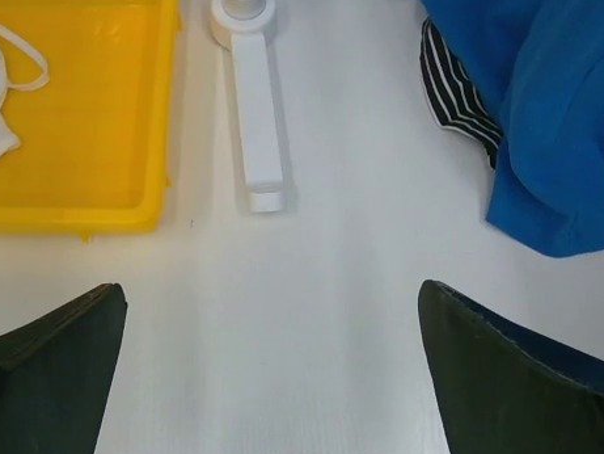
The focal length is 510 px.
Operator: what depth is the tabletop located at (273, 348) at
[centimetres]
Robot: About 36.0 cm.
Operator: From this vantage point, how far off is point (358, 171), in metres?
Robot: About 0.413 m.
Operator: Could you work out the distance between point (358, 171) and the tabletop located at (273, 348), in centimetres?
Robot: About 15.4 cm apart.
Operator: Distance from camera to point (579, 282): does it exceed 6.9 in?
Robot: yes
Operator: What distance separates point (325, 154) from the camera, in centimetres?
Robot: 41.7 cm, roughly.
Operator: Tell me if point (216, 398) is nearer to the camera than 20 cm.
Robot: no
